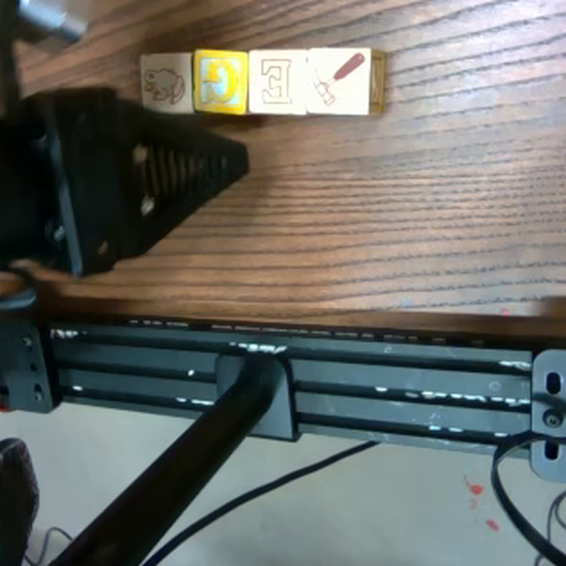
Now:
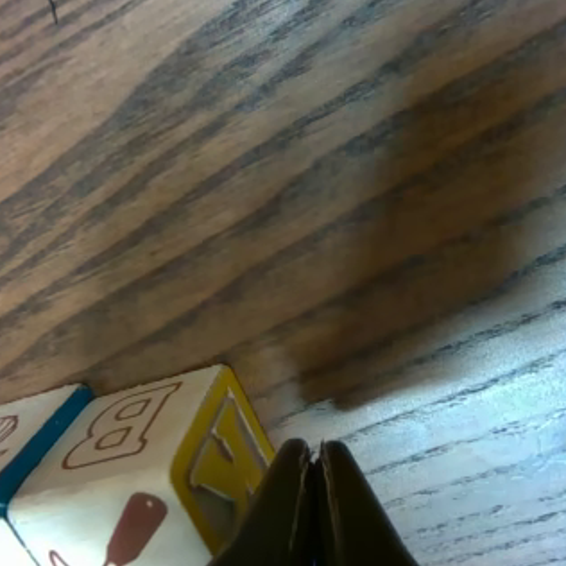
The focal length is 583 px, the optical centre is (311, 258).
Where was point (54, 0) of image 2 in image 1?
out of view
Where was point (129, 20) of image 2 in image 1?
out of view
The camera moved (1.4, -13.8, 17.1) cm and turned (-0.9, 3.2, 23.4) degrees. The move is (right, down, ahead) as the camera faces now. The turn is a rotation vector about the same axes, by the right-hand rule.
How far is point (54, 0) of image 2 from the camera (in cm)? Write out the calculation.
Same point in image 1: out of view, so can't triangulate
Depth ≈ 8.8 cm
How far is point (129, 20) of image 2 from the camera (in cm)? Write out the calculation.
Same point in image 1: out of view, so can't triangulate
Depth ≈ 8.7 cm
